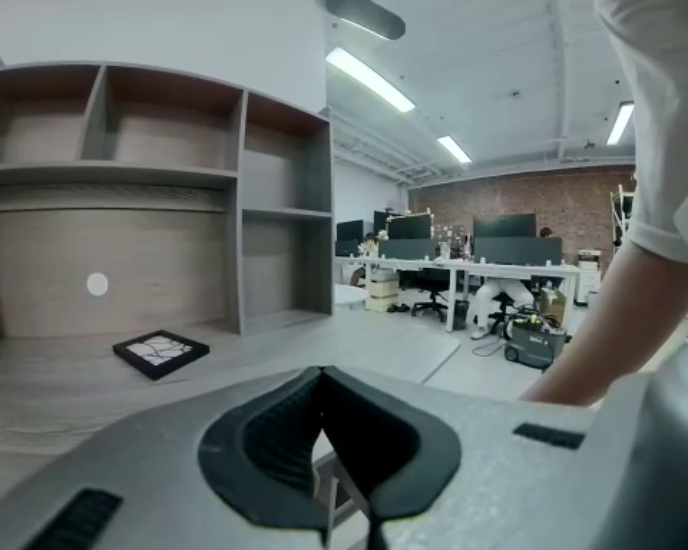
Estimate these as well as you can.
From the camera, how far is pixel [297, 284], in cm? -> 67.0
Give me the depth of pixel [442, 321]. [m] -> 2.860
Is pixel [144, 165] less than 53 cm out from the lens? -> Yep
